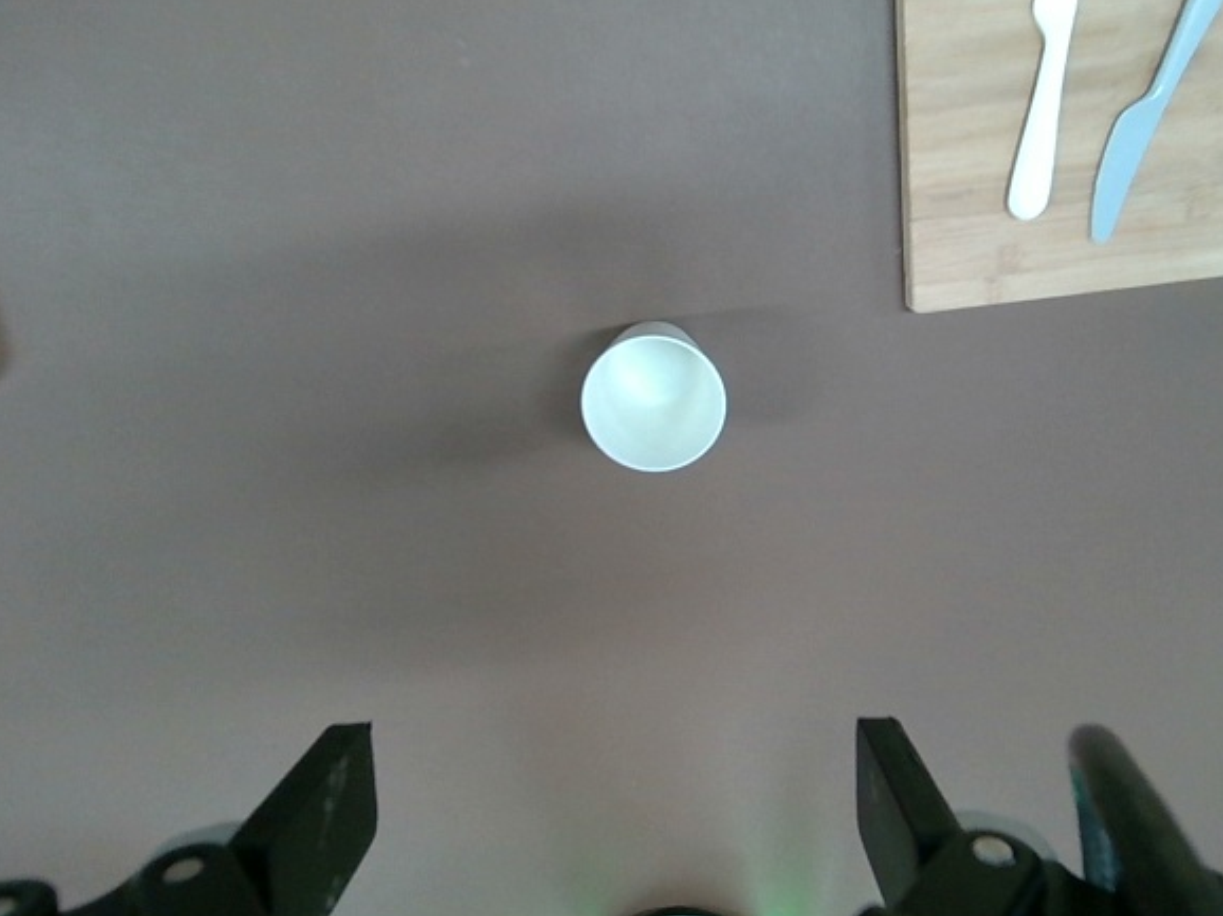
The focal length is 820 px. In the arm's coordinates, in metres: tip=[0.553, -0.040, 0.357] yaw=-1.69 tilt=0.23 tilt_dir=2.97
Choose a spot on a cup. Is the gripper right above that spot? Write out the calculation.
Cup: pixel (652, 398)
Going straight down, the gripper lands at: (651, 336)
Offset right in the image ≈ 0.000 m
Offset up in the image ≈ -0.039 m
Image right, in the arm's axes = (cos(yaw), sin(yaw)) = (cos(-1.69), sin(-1.69)) = (-0.119, -0.993)
Image up, in the arm's axes = (-sin(yaw), cos(yaw)) = (0.993, -0.119)
Move = offset right × image right + offset up × image up = 0.000 × (-0.119, -0.993) + (-0.039) × (0.993, -0.119) = (-0.039, 0.005) m
Goal = tip + move = (0.553, -0.040) + (-0.039, 0.005) = (0.514, -0.035) m
Distance to move = √((-0.039)² + 0.005²) = 0.039 m
Lined up (within 0.02 m)? 0.039 ≥ 0.02, so no
